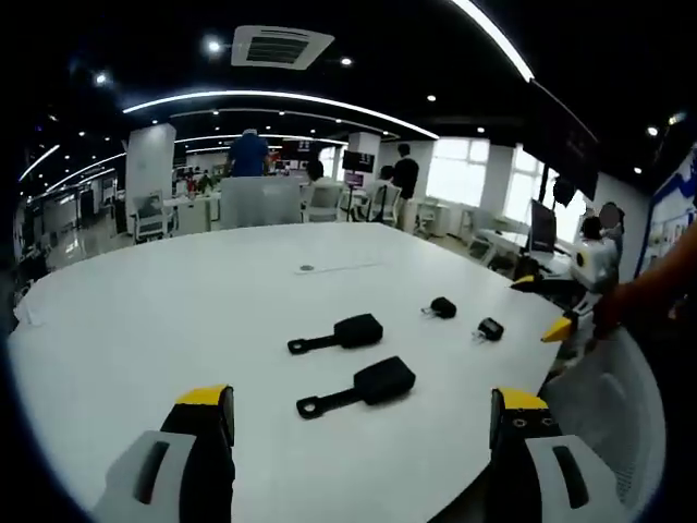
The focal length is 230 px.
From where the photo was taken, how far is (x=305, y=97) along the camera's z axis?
3.357 metres

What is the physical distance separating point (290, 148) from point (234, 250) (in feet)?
10.454

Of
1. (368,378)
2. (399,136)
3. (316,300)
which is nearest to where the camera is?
(368,378)

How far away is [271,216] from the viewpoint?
1147 mm

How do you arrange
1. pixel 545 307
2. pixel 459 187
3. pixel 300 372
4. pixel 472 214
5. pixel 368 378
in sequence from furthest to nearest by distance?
1. pixel 459 187
2. pixel 472 214
3. pixel 545 307
4. pixel 300 372
5. pixel 368 378

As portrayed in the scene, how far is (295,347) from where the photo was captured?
1.107ft

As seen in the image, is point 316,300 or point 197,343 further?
point 316,300

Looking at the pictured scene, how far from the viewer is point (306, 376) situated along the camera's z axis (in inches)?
11.47

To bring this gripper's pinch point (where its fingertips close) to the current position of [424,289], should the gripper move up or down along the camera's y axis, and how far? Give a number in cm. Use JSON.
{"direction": "up", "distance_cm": 3.8}

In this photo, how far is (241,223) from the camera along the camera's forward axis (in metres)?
1.061

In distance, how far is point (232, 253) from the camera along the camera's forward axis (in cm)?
65.1

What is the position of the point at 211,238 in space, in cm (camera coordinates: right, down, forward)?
(-59.6, -17.4, 78.0)

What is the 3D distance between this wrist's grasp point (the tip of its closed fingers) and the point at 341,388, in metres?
0.185

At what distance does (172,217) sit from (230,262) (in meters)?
2.658

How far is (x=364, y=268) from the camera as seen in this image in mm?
654

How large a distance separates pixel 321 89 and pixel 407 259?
14.816 feet

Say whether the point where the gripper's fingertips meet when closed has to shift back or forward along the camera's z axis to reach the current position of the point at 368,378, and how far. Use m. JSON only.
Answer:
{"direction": "forward", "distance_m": 0.154}

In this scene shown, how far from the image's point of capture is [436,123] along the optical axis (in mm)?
3882

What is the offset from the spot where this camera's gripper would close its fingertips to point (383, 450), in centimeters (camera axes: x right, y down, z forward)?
(2.3, 12.7, 8.7)

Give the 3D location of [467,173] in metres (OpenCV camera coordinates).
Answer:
(2.255, -2.250, 4.091)

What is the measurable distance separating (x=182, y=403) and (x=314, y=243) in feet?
2.560

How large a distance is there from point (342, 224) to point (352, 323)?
854 millimetres

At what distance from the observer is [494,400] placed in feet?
0.278

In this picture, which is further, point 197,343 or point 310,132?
point 310,132

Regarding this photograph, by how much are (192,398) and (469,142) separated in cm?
539.0

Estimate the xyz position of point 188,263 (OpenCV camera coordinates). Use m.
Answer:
(-0.516, -0.055, 0.557)

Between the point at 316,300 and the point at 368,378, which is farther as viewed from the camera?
the point at 316,300
